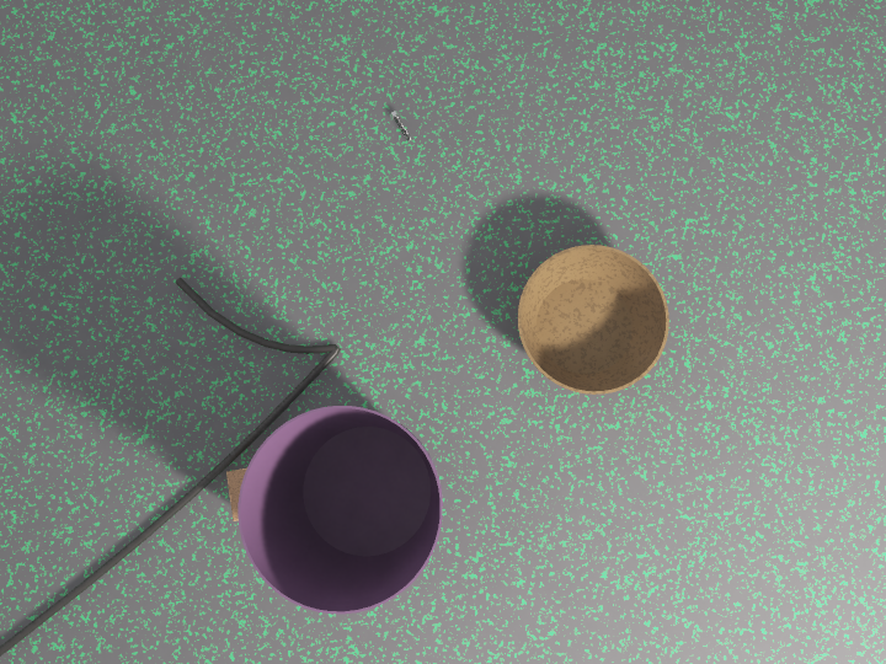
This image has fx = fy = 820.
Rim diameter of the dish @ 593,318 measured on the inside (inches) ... 4.3 inches
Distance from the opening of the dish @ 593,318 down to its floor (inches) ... 1.6 inches
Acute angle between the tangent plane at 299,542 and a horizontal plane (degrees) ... 86 deg
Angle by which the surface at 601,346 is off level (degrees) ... 0 deg
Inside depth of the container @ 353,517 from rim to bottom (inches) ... 6.5 inches
